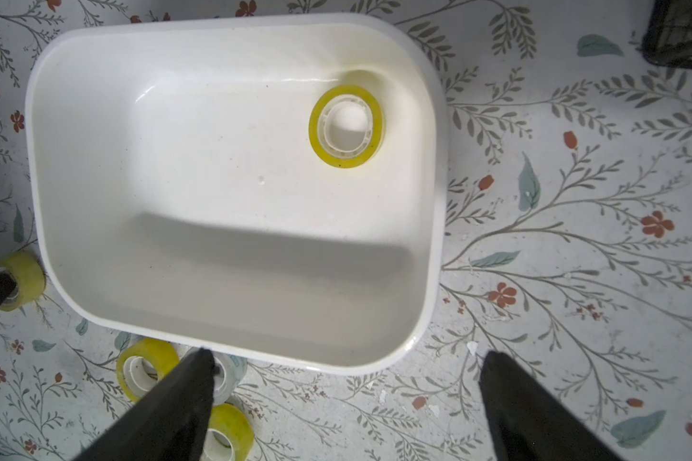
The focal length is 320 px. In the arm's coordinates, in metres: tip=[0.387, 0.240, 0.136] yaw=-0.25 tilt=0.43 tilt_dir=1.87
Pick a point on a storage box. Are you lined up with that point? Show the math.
Storage box: pixel (229, 182)
Where the gripper would land: (398, 248)
Gap right in the image ≈ -0.124 m
Gap up in the image ≈ 0.040 m
Image right, in the arm's axes = (cos(yaw), sin(yaw)) = (cos(-0.25), sin(-0.25)) = (0.969, -0.247)
Image up, in the arm's axes = (-sin(yaw), cos(yaw)) = (0.247, 0.969)
Move = gap right × image right + gap up × image up = -0.124 × (0.969, -0.247) + 0.040 × (0.247, 0.969) = (-0.110, 0.069) m
Target = tip + move = (0.387, 0.240) + (-0.110, 0.069) = (0.277, 0.309) m
Length of the move = √((-0.110)² + 0.069²) = 0.130 m
Lined up (within 0.02 m)? 0.130 ≥ 0.02, so no
